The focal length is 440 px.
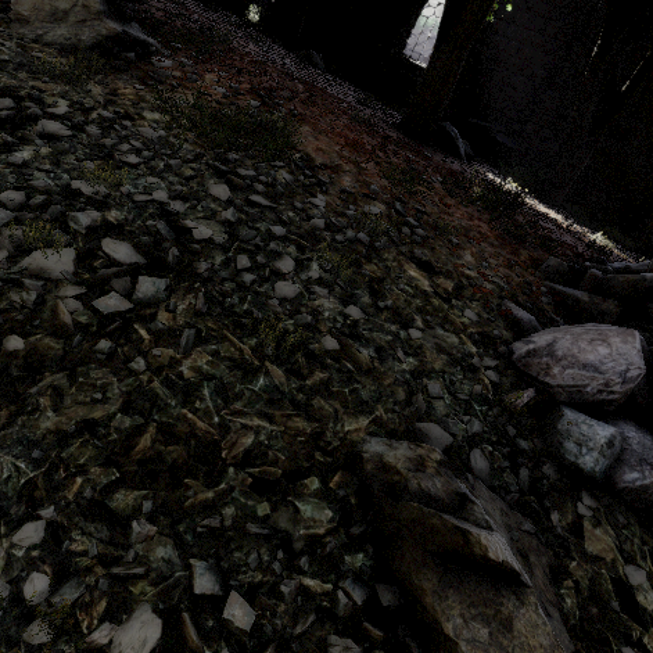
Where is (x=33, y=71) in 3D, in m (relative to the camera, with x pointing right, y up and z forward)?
(-2.74, 2.39, 4.11)

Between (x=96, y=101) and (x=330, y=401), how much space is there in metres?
3.64

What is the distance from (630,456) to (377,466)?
185cm

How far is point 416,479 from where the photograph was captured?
7.06 ft

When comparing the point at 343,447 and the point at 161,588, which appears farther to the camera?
the point at 343,447

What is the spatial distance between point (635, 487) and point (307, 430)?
2.15 meters

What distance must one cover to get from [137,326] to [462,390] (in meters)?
2.15

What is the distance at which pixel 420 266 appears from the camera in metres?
4.09

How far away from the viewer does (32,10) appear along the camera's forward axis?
4.68 metres

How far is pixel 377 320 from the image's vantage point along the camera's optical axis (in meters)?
3.31

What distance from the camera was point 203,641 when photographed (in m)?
1.60

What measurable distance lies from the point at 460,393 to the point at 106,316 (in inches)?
90.6

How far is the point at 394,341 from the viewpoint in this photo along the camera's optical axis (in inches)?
126

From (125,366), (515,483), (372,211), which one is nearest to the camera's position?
(125,366)

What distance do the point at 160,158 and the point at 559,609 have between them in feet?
13.6

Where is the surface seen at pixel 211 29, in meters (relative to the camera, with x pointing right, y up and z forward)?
(-1.66, 4.27, 6.40)

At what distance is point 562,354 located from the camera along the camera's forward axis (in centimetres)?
339

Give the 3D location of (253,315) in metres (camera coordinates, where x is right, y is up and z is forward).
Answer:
(-0.48, 0.07, 2.85)

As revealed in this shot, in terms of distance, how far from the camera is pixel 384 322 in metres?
3.33

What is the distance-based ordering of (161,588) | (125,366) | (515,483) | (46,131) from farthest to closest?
(46,131)
(515,483)
(125,366)
(161,588)

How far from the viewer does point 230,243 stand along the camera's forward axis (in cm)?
332

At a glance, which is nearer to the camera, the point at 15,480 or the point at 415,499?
the point at 15,480
